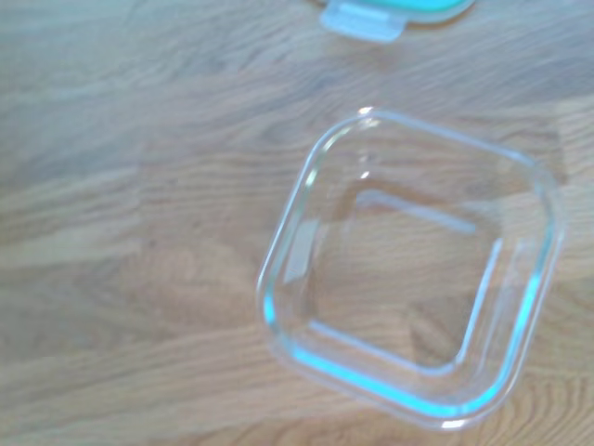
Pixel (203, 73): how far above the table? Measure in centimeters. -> 0 centimeters
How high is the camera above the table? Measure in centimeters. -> 32 centimeters
